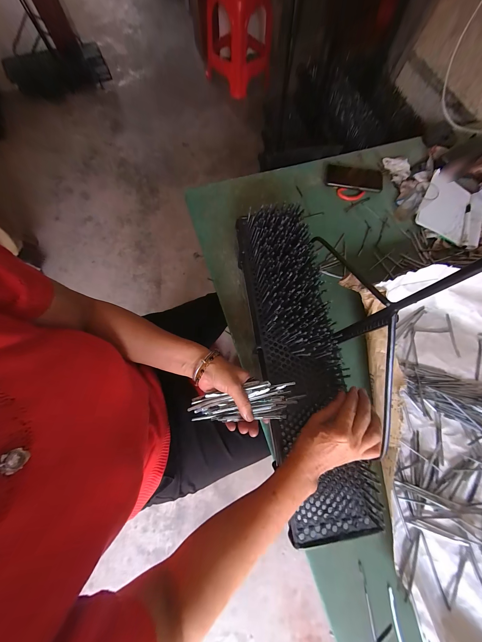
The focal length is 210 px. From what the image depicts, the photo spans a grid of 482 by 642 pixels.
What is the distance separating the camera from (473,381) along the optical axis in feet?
1.571

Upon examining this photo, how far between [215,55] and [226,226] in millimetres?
2217

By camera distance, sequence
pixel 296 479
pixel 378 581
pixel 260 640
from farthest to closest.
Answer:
pixel 260 640, pixel 378 581, pixel 296 479

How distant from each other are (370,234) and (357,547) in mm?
704

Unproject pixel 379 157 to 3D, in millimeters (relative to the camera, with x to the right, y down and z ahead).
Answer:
(437, -515, 666)

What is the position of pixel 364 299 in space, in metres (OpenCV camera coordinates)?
(0.282, -0.050, 0.483)

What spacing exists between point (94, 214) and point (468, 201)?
5.703 feet

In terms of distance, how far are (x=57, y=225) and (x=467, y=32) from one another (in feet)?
6.502

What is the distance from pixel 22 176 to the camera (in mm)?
1414

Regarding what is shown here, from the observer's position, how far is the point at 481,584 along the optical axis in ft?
1.195

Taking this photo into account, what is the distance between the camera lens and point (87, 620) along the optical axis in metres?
0.172

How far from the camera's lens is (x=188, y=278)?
122.1cm

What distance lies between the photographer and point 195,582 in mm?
239

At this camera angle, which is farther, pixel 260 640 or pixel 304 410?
pixel 260 640

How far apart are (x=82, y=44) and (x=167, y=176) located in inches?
52.65

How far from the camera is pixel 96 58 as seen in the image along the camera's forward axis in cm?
162.9

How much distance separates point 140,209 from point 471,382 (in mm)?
1675

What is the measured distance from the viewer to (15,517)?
15.3 cm

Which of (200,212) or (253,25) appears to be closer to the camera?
(200,212)

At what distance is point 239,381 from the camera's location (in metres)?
0.335

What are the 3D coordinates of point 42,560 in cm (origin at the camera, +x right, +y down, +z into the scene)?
(-14.5, 17.5, 15.4)

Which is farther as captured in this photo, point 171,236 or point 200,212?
point 171,236

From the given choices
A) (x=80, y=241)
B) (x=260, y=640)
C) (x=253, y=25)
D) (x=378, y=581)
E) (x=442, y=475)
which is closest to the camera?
(x=378, y=581)
